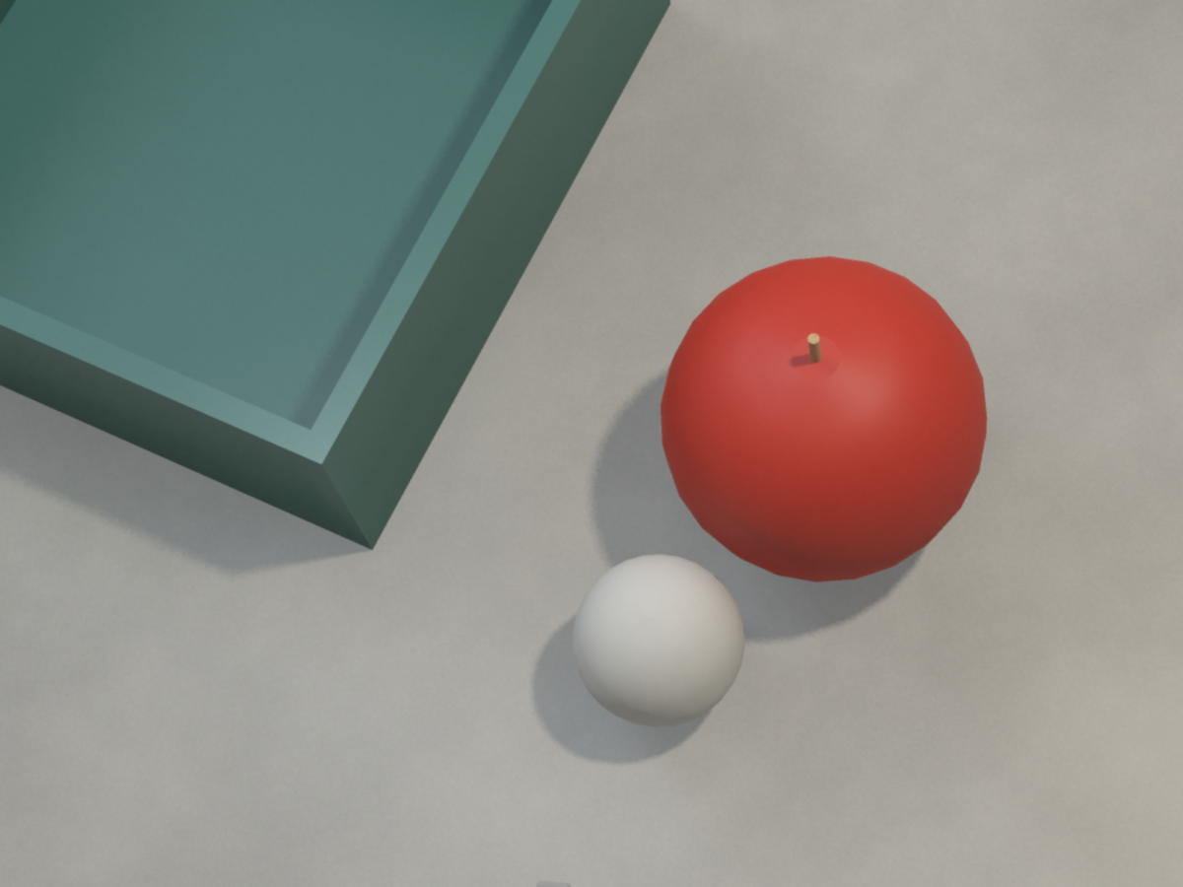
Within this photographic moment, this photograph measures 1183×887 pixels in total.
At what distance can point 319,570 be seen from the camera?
0.65m

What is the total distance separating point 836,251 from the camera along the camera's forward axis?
26.09 inches

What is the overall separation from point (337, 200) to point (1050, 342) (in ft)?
0.61

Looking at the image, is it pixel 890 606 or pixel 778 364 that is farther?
pixel 890 606

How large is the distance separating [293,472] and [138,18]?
165mm

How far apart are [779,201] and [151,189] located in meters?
0.17

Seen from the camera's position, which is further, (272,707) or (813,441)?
(272,707)

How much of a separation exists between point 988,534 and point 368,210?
18.1cm

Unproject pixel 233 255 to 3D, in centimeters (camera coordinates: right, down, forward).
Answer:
(-9.3, -4.9, 68.1)

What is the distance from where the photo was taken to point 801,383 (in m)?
0.57

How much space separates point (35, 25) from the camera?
0.72 meters

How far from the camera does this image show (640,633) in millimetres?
589

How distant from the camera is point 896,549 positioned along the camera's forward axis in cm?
59.0

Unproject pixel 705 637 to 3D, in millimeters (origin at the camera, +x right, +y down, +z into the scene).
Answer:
(26, 44, 592)

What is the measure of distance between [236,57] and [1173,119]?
0.25 m

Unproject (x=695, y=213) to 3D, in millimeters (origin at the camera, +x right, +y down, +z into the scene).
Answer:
(27, -59, 672)

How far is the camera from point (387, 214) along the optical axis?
2.230 ft

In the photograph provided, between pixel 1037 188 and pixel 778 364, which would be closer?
pixel 778 364

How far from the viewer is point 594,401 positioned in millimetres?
655

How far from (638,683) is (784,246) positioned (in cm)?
13.3

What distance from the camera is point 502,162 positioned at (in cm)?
62.7
